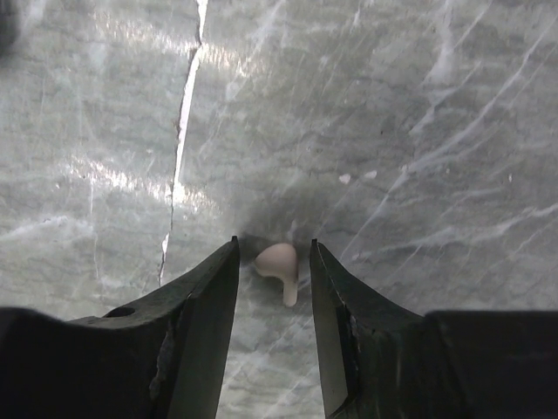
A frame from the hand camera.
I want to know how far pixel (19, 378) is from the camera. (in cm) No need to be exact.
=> ~3 centimeters
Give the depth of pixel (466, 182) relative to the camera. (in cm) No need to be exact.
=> ~14 centimeters
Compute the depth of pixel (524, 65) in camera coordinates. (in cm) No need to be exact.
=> ~13 centimeters
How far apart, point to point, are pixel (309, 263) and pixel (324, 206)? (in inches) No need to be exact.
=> ~1 inch
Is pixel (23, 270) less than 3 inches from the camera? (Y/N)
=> N
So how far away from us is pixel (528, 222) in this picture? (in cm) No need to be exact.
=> ~14 centimeters
